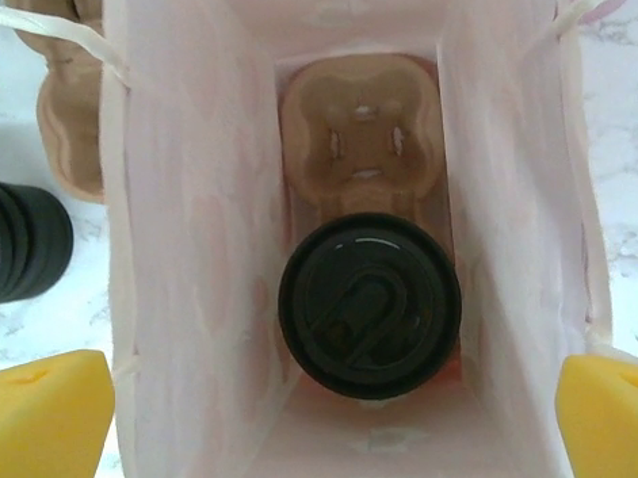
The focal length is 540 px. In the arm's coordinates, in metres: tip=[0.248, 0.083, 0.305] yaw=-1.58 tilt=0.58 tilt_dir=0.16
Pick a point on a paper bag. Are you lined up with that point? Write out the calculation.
Paper bag: at (190, 183)
Where the gripper would land: (373, 300)
Gap right in the image ≈ -0.059 m
Gap up in the image ≈ 0.045 m
Image right, in the arm's axes = (cos(yaw), sin(yaw)) = (cos(-1.58), sin(-1.58)) = (-0.009, -1.000)
Image up, in the arm's axes = (-sin(yaw), cos(yaw)) = (1.000, -0.009)
Move = gap right × image right + gap up × image up = -0.059 × (-0.009, -1.000) + 0.045 × (1.000, -0.009) = (0.046, 0.059) m
Target = tip + move = (0.248, 0.083) + (0.046, 0.059) = (0.294, 0.142) m
Length of the move = √(0.046² + 0.059²) = 0.075 m
Lined up (within 0.02 m)? 0.075 ≥ 0.02, so no
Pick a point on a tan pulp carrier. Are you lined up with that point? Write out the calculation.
Tan pulp carrier: at (363, 129)
Where the gripper would land: (373, 300)
Gap right in the image ≈ -0.011 m
Gap up in the image ≈ 0.111 m
Image right, in the arm's axes = (cos(yaw), sin(yaw)) = (cos(-1.58), sin(-1.58)) = (-0.009, -1.000)
Image up, in the arm's axes = (-sin(yaw), cos(yaw)) = (1.000, -0.009)
Move = gap right × image right + gap up × image up = -0.011 × (-0.009, -1.000) + 0.111 × (1.000, -0.009) = (0.111, 0.010) m
Target = tip + move = (0.248, 0.083) + (0.111, 0.010) = (0.359, 0.093) m
Length of the move = √(0.111² + 0.010²) = 0.111 m
Lined up (within 0.02 m)? 0.111 ≥ 0.02, so no
